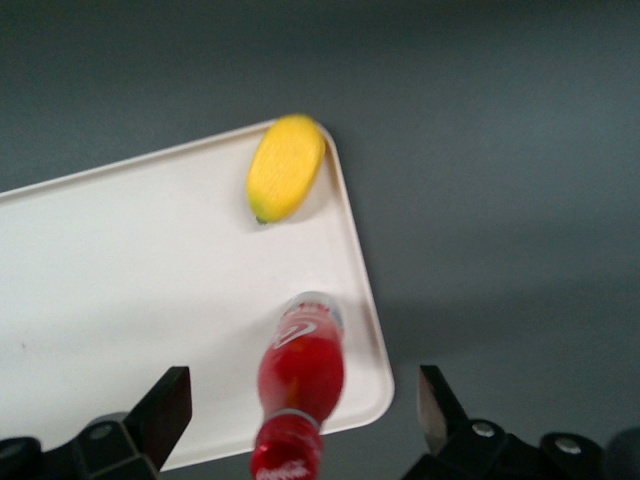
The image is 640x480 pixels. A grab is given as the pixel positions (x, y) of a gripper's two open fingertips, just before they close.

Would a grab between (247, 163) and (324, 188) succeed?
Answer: Yes

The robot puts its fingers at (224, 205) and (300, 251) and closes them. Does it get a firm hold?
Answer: No

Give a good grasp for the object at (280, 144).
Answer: [[245, 154], [326, 193]]

